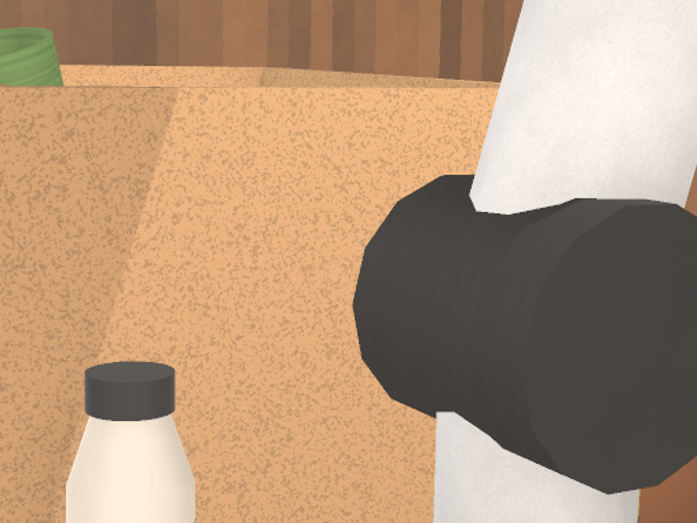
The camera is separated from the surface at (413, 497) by 57 cm.
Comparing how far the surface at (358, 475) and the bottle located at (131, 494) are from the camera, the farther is the surface at (358, 475).
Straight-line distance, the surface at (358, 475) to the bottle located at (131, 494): 14 cm.
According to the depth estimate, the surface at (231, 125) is 51 cm from the camera.
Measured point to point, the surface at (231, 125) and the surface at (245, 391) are 10 cm apart.
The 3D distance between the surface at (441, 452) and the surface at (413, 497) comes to 19 cm.
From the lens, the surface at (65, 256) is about 50 cm away.
